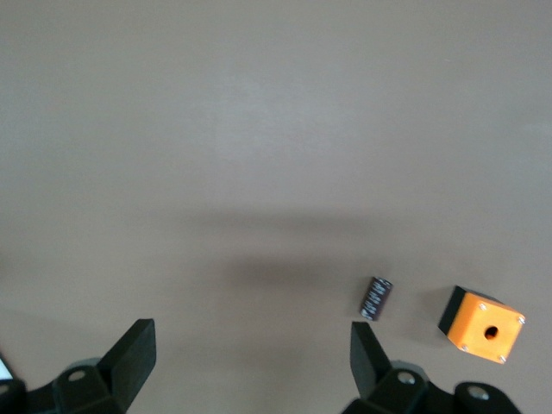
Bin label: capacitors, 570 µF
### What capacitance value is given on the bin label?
570 µF

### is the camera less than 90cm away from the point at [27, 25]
Yes.

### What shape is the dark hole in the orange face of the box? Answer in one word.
Round

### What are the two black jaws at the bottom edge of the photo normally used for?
Gripping and holding objects

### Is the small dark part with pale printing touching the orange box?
No, there is a gap between them.

